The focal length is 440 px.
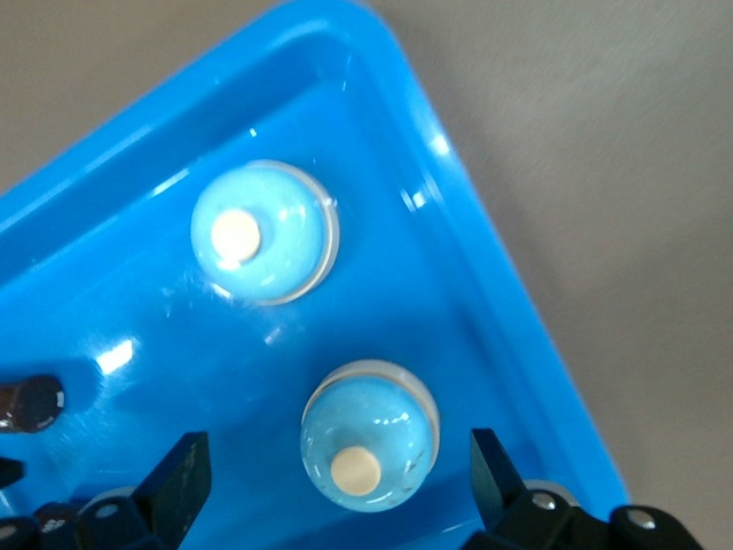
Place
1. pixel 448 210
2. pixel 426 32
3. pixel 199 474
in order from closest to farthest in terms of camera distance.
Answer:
pixel 199 474 → pixel 448 210 → pixel 426 32

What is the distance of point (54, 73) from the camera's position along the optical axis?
8.73 inches

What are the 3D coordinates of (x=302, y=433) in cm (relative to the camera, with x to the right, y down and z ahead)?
(-2.8, 6.6, 18.7)

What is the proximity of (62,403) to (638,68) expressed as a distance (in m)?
0.322

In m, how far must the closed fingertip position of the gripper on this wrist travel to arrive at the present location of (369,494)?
0.029

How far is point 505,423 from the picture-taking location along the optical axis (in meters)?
0.203

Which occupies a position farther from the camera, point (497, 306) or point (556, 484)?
point (556, 484)

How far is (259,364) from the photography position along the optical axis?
221 millimetres

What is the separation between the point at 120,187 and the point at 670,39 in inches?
9.73

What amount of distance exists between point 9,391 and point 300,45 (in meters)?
0.211

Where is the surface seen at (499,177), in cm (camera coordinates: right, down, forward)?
(5.7, -4.4, 19.4)

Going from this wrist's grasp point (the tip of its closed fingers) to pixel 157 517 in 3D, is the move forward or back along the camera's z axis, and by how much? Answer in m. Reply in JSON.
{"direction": "back", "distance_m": 0.051}

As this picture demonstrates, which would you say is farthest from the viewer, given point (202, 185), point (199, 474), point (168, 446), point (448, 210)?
point (168, 446)

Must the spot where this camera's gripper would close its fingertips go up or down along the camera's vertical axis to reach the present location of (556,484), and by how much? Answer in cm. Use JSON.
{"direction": "down", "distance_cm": 3.1}

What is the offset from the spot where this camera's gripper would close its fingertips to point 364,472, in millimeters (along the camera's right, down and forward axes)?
(9, 15, 6)

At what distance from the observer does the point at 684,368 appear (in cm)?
19.1

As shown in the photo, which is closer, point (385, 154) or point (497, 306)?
point (497, 306)

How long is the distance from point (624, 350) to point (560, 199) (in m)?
0.072

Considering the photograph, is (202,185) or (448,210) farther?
(202,185)

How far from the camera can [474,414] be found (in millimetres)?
206

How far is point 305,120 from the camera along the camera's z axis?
0.202 meters

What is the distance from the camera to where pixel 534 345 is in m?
0.168

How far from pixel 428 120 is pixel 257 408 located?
159 millimetres

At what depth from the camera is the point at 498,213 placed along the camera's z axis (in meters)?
0.195

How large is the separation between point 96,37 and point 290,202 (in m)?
0.142

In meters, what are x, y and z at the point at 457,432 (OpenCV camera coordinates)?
(0.042, 0.073, 0.208)

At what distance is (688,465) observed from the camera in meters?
0.196
